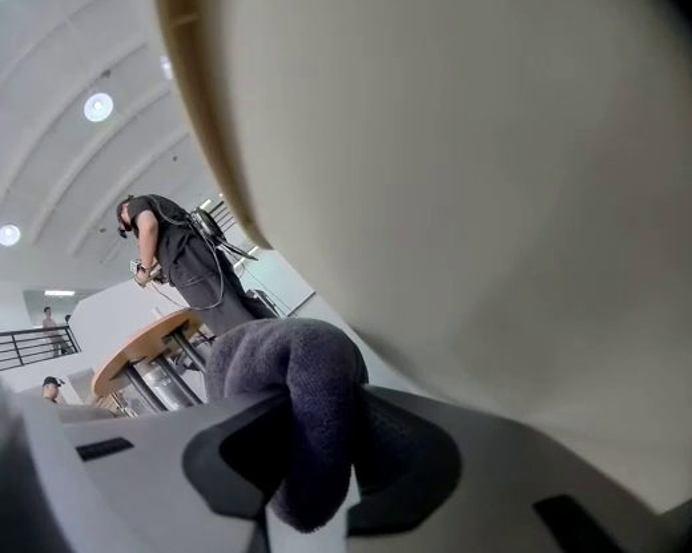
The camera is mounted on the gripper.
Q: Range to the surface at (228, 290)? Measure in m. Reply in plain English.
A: Along the camera's viewing axis, the surface at (228, 290) is 0.938 meters out.
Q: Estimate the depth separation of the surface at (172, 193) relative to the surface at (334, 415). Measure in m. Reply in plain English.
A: Depth-wise, the surface at (172, 193) exceeds the surface at (334, 415) by 4.697 meters.
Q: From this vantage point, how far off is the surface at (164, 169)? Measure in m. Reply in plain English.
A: The surface at (164, 169) lies at roughly 3.978 meters from the camera.
